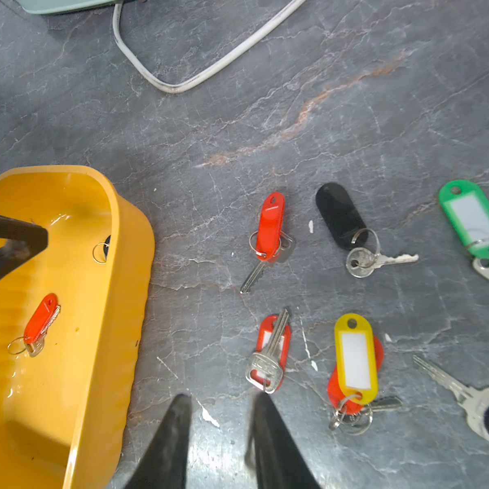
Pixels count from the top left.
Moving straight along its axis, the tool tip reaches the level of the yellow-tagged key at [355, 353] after 2.4 in.
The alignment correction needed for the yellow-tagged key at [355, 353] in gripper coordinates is 3.2 in right and 1.8 in down.
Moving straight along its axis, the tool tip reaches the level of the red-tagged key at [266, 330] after 3.5 in.
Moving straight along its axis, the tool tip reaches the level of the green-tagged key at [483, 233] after 3.4 in.
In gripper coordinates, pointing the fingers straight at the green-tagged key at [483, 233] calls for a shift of 6.0 in right and 0.8 in up.
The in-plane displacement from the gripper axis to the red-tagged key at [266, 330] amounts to 1.2 in right and 2.1 in down.
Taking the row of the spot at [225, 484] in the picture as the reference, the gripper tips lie above it.
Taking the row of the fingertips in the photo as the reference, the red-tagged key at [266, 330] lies above it.
